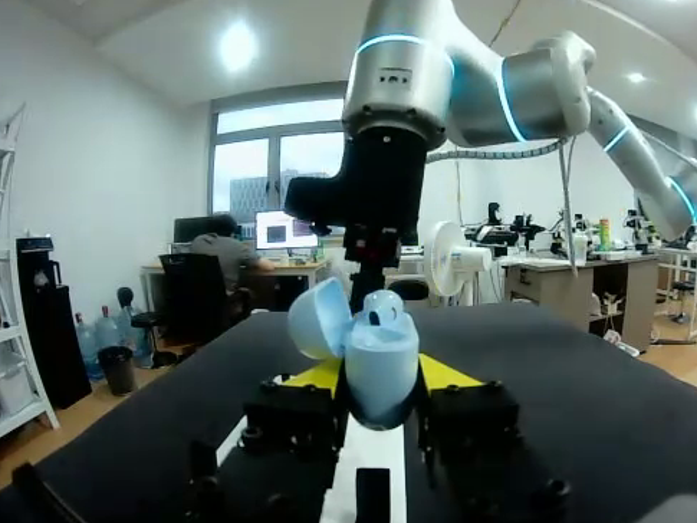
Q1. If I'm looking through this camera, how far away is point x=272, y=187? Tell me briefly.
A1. The camera is 2.99 m from point x=272, y=187.

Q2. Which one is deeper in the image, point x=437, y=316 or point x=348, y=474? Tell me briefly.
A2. Point x=437, y=316 is further away.

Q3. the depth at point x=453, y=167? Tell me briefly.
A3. It's about 2.62 m away.

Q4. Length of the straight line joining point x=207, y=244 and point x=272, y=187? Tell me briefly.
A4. Approximately 1.49 m.

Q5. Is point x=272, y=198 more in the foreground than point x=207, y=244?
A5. no

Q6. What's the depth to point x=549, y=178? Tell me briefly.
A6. Close to 2.44 m.

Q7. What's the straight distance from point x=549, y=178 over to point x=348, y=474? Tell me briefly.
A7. I'd say 3.15 m.

